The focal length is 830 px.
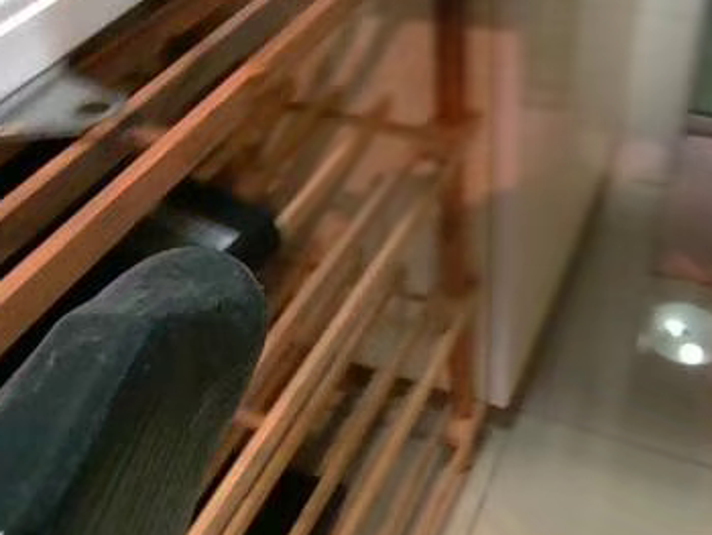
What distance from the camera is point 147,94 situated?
11.39 inches

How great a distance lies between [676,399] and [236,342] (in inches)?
35.93

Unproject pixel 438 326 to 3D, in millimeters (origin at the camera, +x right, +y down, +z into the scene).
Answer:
(73, 52, 722)

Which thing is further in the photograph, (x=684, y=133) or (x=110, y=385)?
(x=684, y=133)

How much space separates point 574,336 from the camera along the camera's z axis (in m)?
0.987

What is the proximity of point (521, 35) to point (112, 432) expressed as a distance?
550mm

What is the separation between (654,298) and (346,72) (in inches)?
26.22

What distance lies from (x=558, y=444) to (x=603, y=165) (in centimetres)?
37.6

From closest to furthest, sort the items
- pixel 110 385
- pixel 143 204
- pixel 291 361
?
pixel 110 385, pixel 143 204, pixel 291 361

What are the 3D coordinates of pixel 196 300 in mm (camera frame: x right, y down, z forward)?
(-16, 3, 85)

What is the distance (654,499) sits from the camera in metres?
0.853

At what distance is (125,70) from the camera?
32.1 cm

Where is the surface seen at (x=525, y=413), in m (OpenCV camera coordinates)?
(0.194, 0.168, 0.933)

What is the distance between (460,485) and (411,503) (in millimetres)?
66

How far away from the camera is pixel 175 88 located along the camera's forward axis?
0.981 ft

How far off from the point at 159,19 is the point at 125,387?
0.987 ft

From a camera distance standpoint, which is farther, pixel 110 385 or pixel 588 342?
pixel 588 342

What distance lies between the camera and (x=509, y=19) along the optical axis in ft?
1.822

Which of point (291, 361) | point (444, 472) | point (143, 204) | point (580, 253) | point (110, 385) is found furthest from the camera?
point (580, 253)

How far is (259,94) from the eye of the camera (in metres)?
0.308

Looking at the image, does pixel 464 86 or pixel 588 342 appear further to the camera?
pixel 588 342

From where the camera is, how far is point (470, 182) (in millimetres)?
631

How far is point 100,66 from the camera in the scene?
314mm
